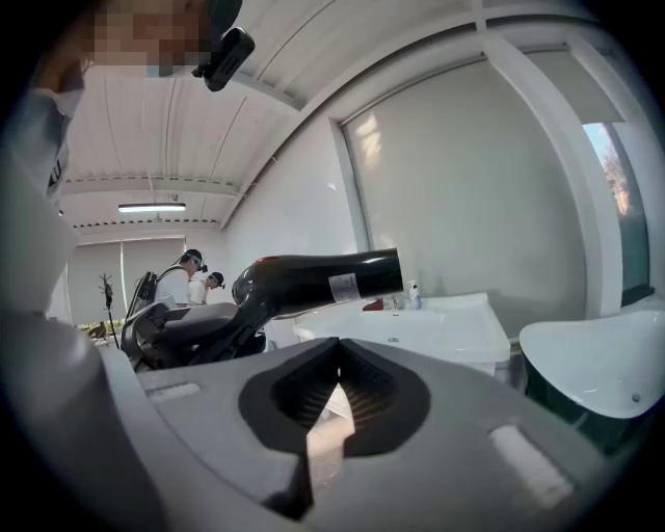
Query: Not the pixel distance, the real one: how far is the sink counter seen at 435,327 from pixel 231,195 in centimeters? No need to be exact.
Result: approximately 336 centimeters
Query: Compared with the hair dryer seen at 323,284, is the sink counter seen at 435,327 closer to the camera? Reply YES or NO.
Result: NO
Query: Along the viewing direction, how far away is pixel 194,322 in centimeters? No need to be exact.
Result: approximately 11 centimeters
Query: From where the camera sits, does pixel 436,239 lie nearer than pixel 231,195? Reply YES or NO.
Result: YES
